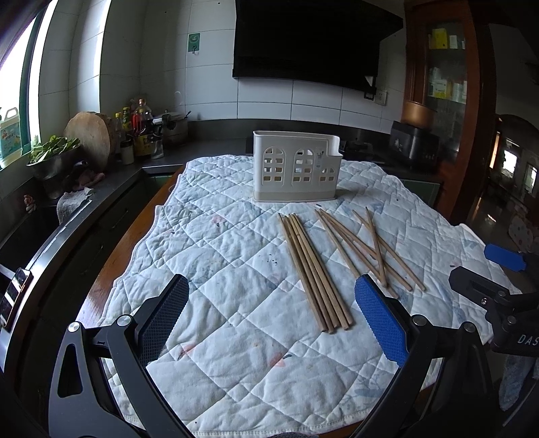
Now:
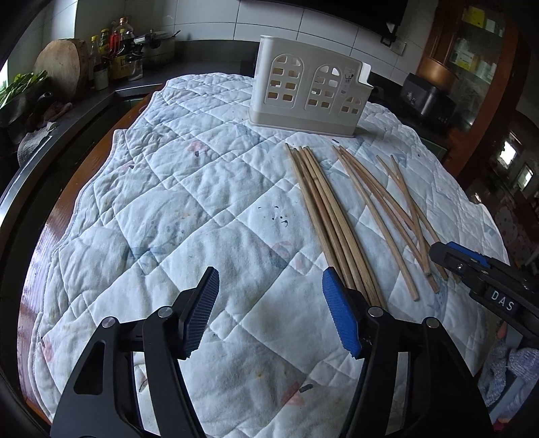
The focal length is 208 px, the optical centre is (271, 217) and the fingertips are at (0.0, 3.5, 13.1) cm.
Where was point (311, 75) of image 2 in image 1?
[292, 159]
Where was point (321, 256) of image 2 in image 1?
[299, 281]
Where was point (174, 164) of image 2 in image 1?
[203, 231]
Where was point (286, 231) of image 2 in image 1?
[276, 268]
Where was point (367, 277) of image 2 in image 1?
[331, 292]
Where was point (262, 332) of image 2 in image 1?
[259, 322]
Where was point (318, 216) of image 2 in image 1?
[297, 258]
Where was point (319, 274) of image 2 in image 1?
[297, 291]
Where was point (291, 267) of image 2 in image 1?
[279, 288]
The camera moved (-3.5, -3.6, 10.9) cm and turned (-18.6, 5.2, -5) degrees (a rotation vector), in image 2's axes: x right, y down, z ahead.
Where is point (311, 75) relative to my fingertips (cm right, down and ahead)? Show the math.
In image 1: (292, 159)
Lens distortion: too large to triangulate
Depth by eye ≈ 24.0 cm
Right of the camera ≈ 5.6 cm
Down from the camera ≈ -20.0 cm
From the fingertips = (right, down, depth) - fingertips = (5.6, -20.0, 24.0) - (0.0, 3.5, 13.1) = (5.6, -23.5, 10.9) cm
Between the fingers? no
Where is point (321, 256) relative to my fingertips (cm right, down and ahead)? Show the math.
In image 1: (299, 281)
Lens distortion: small
Without the rotation = (299, 281) rotated by (18.6, -5.2, 5) degrees = (276, 213)
Disparity in x = 276 - 321 = -45 px
Pixels from centre = 276 - 271 = 5 px
Depth = (focal length · move right - pixels from centre · move ahead) / disparity = (208 · (-3.5) - 5 · 10.9) / (-45) = (-728 - 54.5) / (-45) = -782.5 / (-45) = 17.4 cm
Right of the camera = (x - centre x) · depth / focal length = (321 - 271) · 17.4 / 208 = 4.2 cm
Down from the camera = (y - centre y) · depth / focal length = (256 - 217) · 17.4 / 208 = 3.3 cm
From the fingertips = (right, down, depth) - fingertips = (4.2, 3.3, 17.4) - (0.0, 3.5, 13.1) = (4.2, -0.2, 4.3) cm
Between the fingers? no
